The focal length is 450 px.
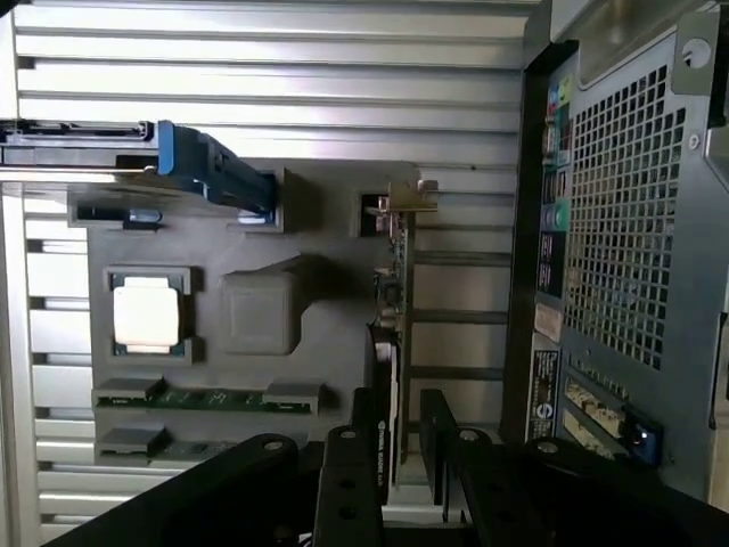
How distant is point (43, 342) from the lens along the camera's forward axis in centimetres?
31.2

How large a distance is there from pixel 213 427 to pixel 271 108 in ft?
0.72

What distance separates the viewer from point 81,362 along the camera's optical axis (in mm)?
313

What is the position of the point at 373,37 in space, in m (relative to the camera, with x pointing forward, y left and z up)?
(0.287, -0.006, 0.156)

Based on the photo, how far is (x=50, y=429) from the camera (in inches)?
12.54

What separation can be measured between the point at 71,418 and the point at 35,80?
0.766 ft

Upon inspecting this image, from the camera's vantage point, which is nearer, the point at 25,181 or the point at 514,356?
the point at 25,181

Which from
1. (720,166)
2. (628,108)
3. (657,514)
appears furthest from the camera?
(628,108)

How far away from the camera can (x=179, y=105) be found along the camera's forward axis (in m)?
0.29

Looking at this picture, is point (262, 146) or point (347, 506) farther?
point (262, 146)

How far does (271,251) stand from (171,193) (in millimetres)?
126

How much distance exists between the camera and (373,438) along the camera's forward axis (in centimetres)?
11.0

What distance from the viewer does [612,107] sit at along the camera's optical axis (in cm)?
19.6

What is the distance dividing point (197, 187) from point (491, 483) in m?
0.14

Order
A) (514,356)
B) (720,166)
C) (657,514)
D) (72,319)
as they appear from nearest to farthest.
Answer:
(657,514) < (720,166) < (514,356) < (72,319)

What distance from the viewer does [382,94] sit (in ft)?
0.95

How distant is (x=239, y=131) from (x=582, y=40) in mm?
207

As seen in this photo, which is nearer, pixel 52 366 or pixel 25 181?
pixel 25 181

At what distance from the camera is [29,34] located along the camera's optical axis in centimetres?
29.1

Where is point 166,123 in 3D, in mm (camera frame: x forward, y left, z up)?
(131, 58, 45)

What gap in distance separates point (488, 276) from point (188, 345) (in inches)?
8.01

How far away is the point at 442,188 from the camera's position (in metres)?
0.30

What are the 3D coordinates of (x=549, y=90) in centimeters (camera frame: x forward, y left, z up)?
(26.6, -11.1, 11.2)
